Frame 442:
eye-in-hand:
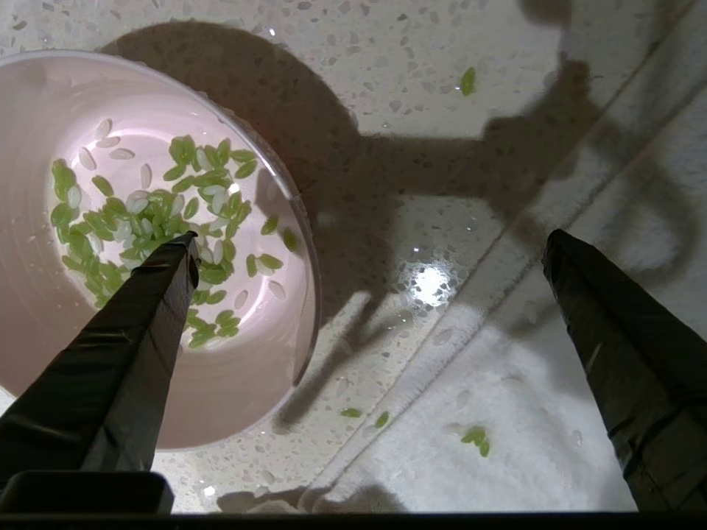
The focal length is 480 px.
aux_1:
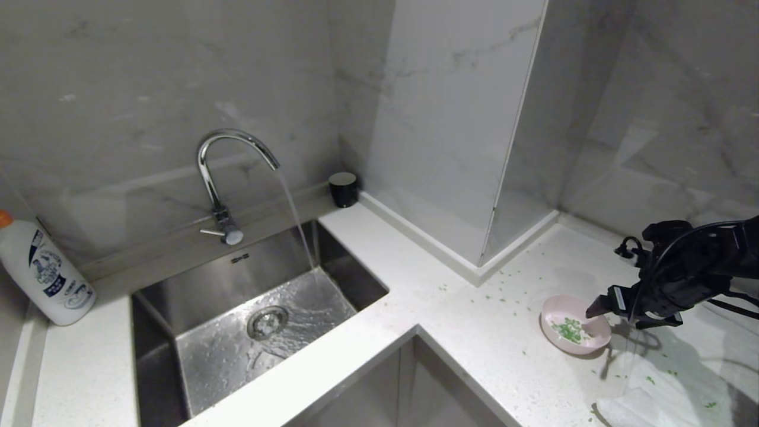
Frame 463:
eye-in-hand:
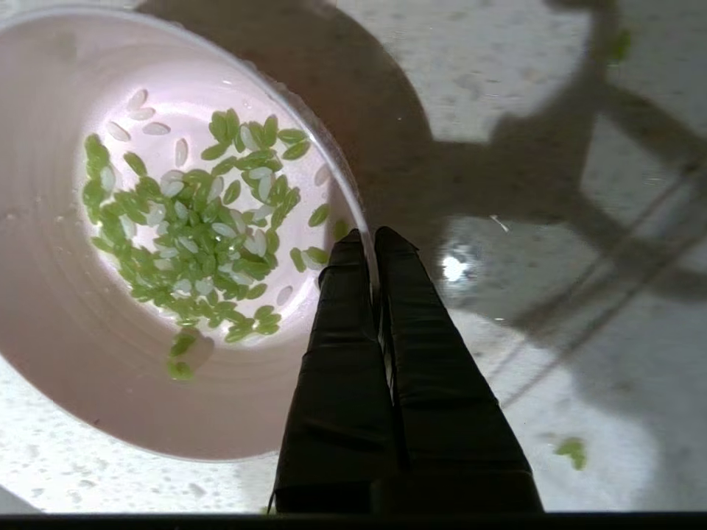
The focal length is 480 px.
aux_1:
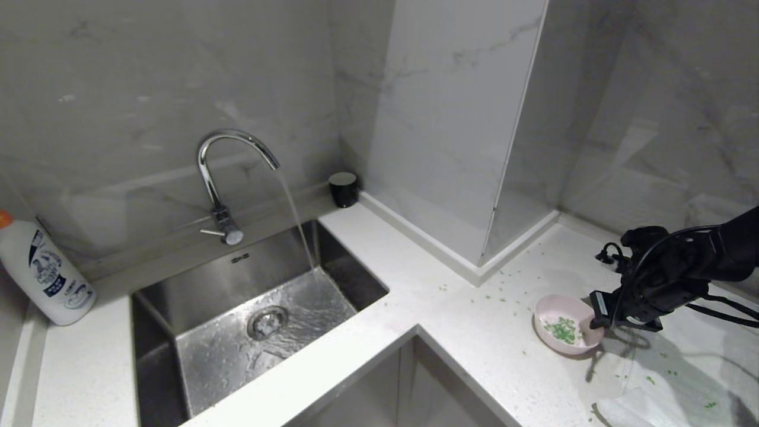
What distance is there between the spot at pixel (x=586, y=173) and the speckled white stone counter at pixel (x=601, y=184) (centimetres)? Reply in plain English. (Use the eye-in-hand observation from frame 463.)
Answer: A straight line from the spot at pixel (x=586, y=173) to the speckled white stone counter at pixel (x=601, y=184) would be 0.5 cm long.
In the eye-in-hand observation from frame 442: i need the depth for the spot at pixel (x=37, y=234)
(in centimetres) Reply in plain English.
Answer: The estimated depth of the spot at pixel (x=37, y=234) from the camera is 16.5 cm.
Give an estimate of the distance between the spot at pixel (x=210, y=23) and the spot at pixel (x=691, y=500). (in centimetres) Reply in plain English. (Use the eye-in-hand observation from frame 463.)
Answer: The 3D distance between the spot at pixel (x=210, y=23) and the spot at pixel (x=691, y=500) comes to 22.4 cm.
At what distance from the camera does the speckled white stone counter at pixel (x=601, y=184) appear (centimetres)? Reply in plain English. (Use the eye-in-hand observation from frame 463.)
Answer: The speckled white stone counter at pixel (x=601, y=184) has a depth from the camera of 13.3 cm.
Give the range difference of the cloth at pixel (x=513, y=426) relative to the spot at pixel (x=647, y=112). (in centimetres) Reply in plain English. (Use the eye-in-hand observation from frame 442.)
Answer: The difference in camera distance, the cloth at pixel (x=513, y=426) minus the spot at pixel (x=647, y=112), is 4.4 cm.
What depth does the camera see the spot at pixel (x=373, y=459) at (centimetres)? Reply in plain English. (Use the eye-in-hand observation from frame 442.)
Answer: Along the camera's viewing axis, the spot at pixel (x=373, y=459) is 19.6 cm out.
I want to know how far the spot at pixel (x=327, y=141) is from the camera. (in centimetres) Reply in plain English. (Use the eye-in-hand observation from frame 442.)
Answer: The camera's distance to the spot at pixel (x=327, y=141) comes out to 15.3 cm.
